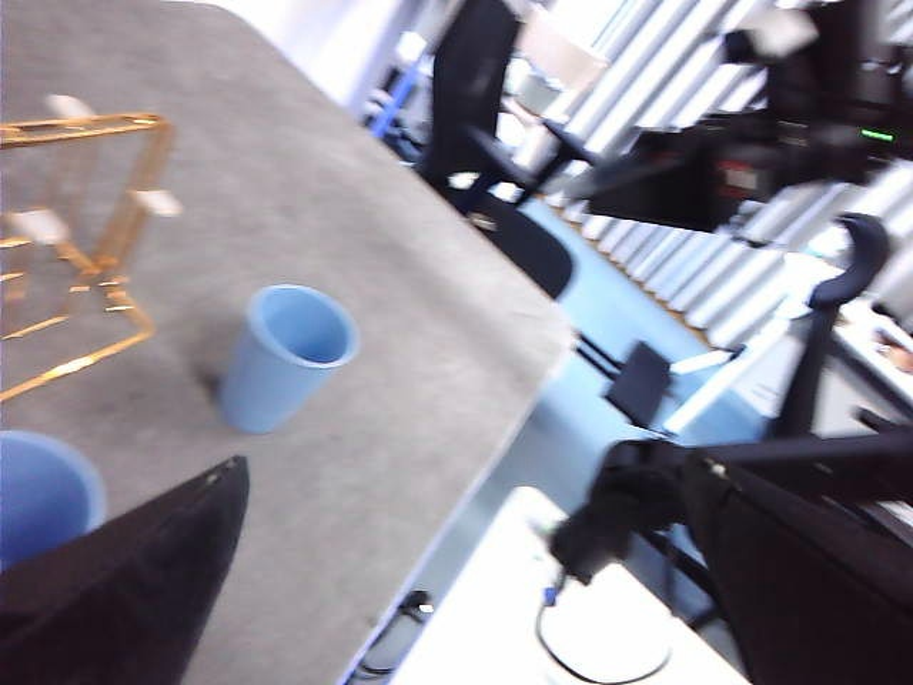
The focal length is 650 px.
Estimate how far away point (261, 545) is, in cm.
47.6
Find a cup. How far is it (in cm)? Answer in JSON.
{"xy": [286, 357], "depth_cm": 47.1}
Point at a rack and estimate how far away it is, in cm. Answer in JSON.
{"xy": [77, 241], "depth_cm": 56.2}
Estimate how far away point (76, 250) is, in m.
0.56
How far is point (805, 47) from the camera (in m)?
0.37
